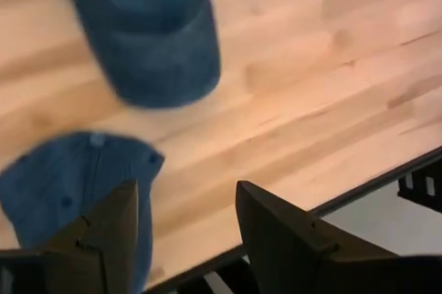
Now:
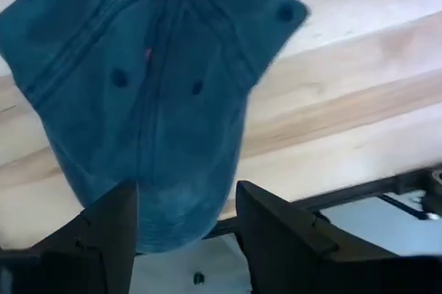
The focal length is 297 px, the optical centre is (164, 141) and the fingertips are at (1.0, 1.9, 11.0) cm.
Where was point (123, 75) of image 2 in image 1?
[68, 200]
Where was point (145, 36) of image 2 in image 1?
[79, 177]
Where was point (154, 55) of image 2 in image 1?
[86, 185]
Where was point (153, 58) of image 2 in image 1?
[86, 187]
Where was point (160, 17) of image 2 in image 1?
[87, 166]
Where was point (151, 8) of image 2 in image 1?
[81, 162]
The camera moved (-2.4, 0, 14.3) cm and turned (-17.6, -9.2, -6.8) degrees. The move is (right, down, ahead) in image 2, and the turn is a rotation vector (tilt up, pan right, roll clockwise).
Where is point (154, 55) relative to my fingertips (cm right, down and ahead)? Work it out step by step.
Match in image 1: (86, 185)
Lens distortion: small, but there's too little parallax to triangulate reliably
Depth by eye ≈ 17.3 cm
Right of the camera = (x − centre x) × depth ÷ focal length = (154 − 164) × 17.3 ÷ 297 = -0.6 cm
Down from the camera = (y − centre y) × depth ÷ focal length = (55 − 141) × 17.3 ÷ 297 = -5.0 cm
From the fingertips = (right, down, depth) − fingertips = (-0.6, -5.0, 17.3) − (1.0, 1.9, 11.0) = (-1.6, -6.9, 6.3) cm
Is that point where the fingertips would close? no
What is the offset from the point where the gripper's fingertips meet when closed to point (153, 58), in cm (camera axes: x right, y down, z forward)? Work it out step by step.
Match in image 1: (86, 187)
Lens distortion: small, but there's too little parallax to triangulate reliably
Depth by eye ≈ 17.3 cm
Right of the camera = (x − centre x) × depth ÷ focal length = (153 − 164) × 17.3 ÷ 297 = -0.6 cm
Down from the camera = (y − centre y) × depth ÷ focal length = (58 − 141) × 17.3 ÷ 297 = -4.8 cm
From the fingertips = (right, down, depth) − fingertips = (-0.6, -4.8, 17.3) − (1.0, 1.9, 11.0) = (-1.6, -6.7, 6.3) cm
Is that point where the fingertips would close? no
